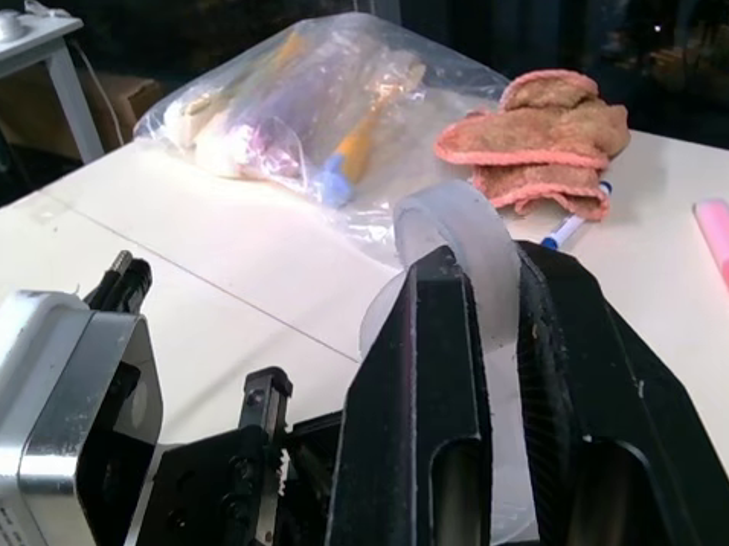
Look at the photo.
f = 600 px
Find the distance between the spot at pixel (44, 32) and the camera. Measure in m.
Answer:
Somewhere near 1.176 m.
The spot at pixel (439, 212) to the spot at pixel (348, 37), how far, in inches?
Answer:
The distance is about 24.7 in.
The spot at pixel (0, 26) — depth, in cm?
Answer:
About 116.6 cm from the camera.
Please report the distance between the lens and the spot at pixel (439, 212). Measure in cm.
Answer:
9.4 cm from the camera.
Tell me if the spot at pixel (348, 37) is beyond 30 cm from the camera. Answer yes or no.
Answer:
Yes
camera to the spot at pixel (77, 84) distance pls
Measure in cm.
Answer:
The camera is 125.8 cm from the spot at pixel (77, 84).
